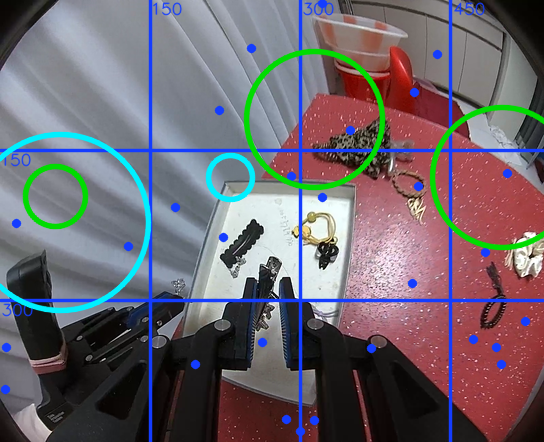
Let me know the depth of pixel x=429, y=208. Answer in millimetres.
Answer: 241 mm
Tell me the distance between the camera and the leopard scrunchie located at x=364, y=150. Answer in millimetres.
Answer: 272 mm
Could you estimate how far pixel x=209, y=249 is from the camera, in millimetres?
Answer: 320 mm
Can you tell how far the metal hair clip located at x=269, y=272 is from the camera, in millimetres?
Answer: 128 mm
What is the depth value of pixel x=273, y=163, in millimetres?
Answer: 364 mm
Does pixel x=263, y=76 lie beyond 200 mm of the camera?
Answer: yes
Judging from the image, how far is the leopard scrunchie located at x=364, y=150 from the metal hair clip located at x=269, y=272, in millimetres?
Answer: 253 mm
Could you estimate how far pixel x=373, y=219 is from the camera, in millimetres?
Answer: 268 mm
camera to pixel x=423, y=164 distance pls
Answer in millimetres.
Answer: 265 mm
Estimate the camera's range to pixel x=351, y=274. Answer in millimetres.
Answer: 254 mm
